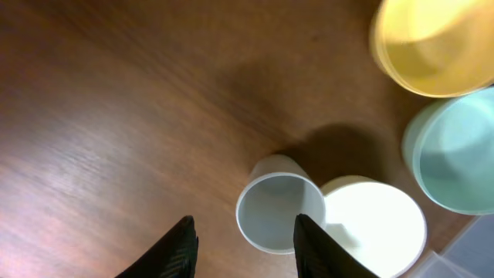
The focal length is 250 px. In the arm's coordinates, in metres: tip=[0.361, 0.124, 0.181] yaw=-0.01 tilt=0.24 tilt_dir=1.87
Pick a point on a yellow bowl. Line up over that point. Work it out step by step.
Yellow bowl: pixel (433, 34)
Going straight down, the gripper lands at: (260, 131)
Error right in the picture ≈ 0.170 m
Error up in the picture ≈ 0.103 m
Picture right, in the arm's axes = (cos(yaw), sin(yaw)) = (cos(-0.01), sin(-0.01)) = (1.000, -0.010)
Picture up, in the arm's axes = (-sin(yaw), cos(yaw)) = (0.010, 1.000)
Move = error right × picture right + error up × picture up = 0.170 × (1.000, -0.010) + 0.103 × (0.010, 1.000) = (0.171, 0.101) m
Goal = tip + move = (0.361, 0.124) + (0.171, 0.101) = (0.532, 0.225) m
Distance to move = √(0.171² + 0.101²) = 0.199 m
Lined up before the move (within 0.02 m)? 0.199 ≥ 0.02, so no
